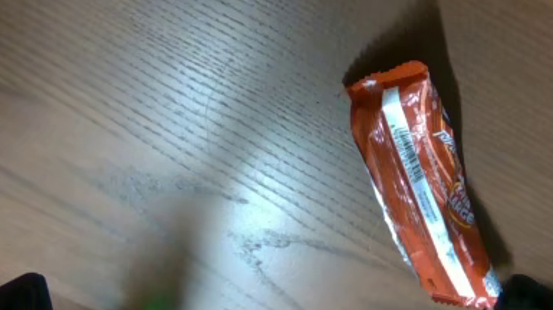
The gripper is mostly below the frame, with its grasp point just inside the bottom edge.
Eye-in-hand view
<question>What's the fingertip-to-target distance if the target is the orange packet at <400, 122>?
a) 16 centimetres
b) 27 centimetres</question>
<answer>a</answer>
